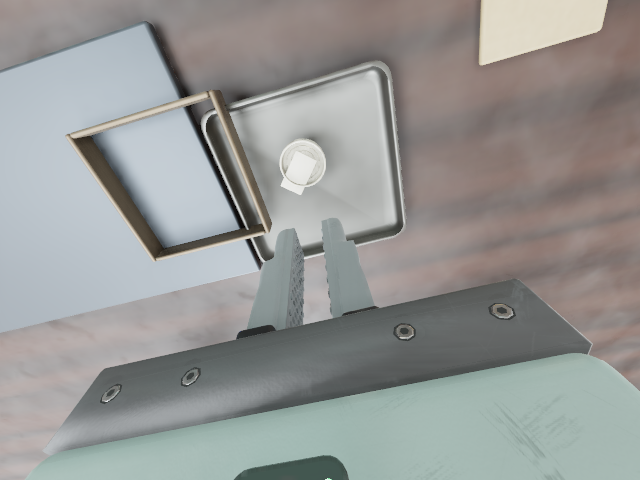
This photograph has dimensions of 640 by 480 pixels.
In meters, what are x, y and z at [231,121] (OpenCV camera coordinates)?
(-0.051, -0.068, 0.149)

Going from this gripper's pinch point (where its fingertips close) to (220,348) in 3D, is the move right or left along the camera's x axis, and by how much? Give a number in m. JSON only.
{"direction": "left", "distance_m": 0.021}

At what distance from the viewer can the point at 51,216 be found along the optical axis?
6.97 inches

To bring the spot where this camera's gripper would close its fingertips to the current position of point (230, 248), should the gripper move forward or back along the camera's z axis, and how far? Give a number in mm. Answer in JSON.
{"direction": "forward", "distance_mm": 42}

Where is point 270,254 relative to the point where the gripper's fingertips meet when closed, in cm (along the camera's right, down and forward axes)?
(-3.4, 1.2, 5.0)

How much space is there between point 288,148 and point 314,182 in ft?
0.08

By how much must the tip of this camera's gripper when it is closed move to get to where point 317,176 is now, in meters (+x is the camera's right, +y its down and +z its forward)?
(0.003, -0.039, 0.010)

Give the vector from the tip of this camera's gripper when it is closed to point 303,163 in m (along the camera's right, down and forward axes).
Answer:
(-0.005, -0.045, 0.004)

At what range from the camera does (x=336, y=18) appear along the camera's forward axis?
13.8cm

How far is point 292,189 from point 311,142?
31mm

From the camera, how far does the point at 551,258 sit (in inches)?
8.71

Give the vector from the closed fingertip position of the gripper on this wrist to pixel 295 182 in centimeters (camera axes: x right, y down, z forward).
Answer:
(-1.1, -3.5, 0.9)

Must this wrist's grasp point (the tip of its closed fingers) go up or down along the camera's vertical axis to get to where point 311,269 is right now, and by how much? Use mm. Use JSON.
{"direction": "down", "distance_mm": 25}

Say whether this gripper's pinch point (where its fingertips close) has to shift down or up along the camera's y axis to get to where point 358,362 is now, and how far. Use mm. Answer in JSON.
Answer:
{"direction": "down", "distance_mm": 26}

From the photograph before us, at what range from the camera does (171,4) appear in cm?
13.3

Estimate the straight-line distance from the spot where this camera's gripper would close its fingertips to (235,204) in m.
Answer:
0.06

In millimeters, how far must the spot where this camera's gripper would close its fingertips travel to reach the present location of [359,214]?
54

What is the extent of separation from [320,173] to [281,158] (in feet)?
0.08

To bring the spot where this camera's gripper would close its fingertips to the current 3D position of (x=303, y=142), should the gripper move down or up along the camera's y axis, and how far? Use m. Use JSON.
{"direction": "up", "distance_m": 0.056}

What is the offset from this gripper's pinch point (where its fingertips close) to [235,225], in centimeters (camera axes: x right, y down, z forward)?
(-5.6, -0.9, 3.3)
